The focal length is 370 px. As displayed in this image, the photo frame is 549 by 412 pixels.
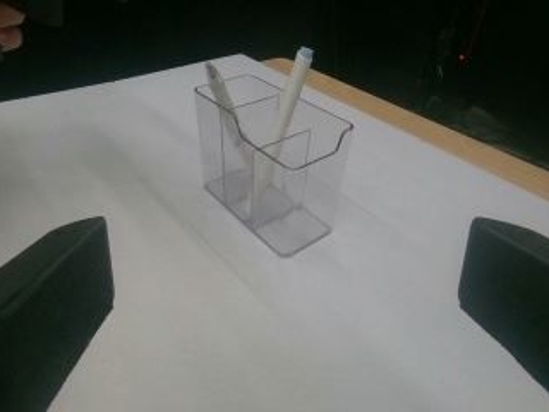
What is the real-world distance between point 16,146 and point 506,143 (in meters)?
2.077

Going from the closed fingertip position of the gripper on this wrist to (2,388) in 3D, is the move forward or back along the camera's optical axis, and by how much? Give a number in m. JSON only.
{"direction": "back", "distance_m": 0.059}

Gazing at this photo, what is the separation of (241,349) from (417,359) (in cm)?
11.3

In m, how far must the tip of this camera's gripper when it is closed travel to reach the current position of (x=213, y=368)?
0.152

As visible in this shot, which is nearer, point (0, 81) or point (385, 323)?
point (385, 323)

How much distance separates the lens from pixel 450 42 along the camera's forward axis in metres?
1.845

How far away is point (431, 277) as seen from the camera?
30.0cm

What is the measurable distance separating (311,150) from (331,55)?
1.439 m

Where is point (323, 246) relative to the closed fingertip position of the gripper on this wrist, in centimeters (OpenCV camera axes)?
(4.1, 2.6, 20.6)

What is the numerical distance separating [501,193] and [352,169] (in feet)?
0.485

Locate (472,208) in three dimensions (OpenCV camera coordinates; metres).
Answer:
(0.188, 0.003, 0.371)

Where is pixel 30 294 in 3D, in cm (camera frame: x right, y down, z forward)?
(-4.2, 1.5, 6.0)

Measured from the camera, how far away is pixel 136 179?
376mm

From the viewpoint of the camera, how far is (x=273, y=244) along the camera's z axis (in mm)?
305

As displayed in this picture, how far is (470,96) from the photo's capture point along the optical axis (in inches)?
77.54

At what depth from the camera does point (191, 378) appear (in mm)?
221

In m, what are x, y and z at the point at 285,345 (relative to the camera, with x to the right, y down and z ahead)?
(0.007, 0.091, 0.243)

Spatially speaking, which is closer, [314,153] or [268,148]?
[268,148]

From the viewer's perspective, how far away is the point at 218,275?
0.934 feet

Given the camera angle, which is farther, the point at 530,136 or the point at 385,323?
the point at 530,136

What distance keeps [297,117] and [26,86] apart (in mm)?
650

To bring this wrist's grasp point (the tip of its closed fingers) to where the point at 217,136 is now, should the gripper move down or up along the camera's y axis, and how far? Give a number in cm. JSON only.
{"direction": "up", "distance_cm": 6.6}

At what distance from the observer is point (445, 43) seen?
1830 millimetres

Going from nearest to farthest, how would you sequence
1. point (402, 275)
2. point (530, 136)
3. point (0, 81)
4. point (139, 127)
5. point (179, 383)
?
point (179, 383) → point (402, 275) → point (139, 127) → point (0, 81) → point (530, 136)

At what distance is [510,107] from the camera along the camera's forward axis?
183.5 centimetres

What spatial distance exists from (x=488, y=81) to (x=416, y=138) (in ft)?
5.645

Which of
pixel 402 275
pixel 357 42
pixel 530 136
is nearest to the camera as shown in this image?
pixel 402 275
